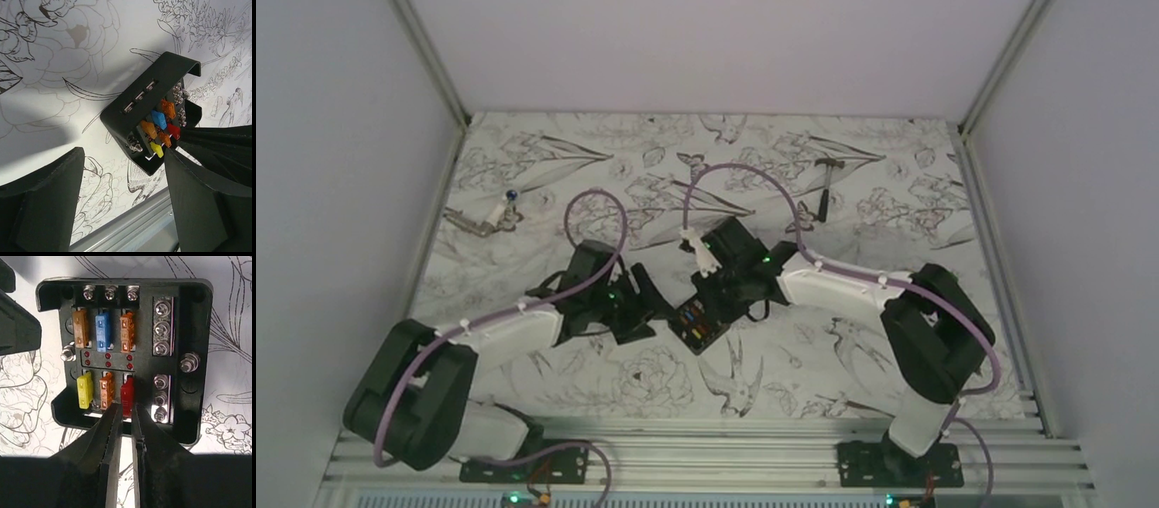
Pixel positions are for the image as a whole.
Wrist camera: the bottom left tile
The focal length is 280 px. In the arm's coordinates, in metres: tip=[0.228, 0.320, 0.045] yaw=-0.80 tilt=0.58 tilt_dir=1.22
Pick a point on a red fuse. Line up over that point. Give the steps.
Red fuse: pixel (127, 394)
Where the gripper would land: (122, 405)
Error right in the image ≈ 0.003 m
Error up in the image ≈ 0.007 m
Image right, in the arm's axes = (cos(yaw), sin(yaw)) = (cos(-0.80), sin(-0.80)) = (0.697, -0.717)
Image up, in the arm's axes = (-sin(yaw), cos(yaw)) = (0.717, 0.697)
Move = error right × image right + error up × image up = 0.003 × (0.697, -0.717) + 0.007 × (0.717, 0.697) = (0.007, 0.003) m
Goal = tip + move = (0.228, 0.320) + (0.007, 0.003) = (0.235, 0.323) m
Distance to move = √(0.007² + 0.003²) = 0.008 m
Lined up before moving (within 0.02 m)? 0.008 < 0.02, so yes
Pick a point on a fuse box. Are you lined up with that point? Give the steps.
Fuse box: pixel (185, 310)
Where the gripper would land: (122, 405)
Error right in the image ≈ 0.030 m
Error up in the image ≈ 0.051 m
Image right, in the arm's axes = (cos(yaw), sin(yaw)) = (cos(-0.80), sin(-0.80)) = (0.697, -0.717)
Image up, in the arm's axes = (-sin(yaw), cos(yaw)) = (0.717, 0.697)
Move = error right × image right + error up × image up = 0.030 × (0.697, -0.717) + 0.051 × (0.717, 0.697) = (0.057, 0.014) m
Goal = tip + move = (0.228, 0.320) + (0.057, 0.014) = (0.285, 0.334) m
Distance to move = √(0.057² + 0.014²) = 0.059 m
Lined up (within 0.02 m)? 0.059 ≥ 0.02, so no
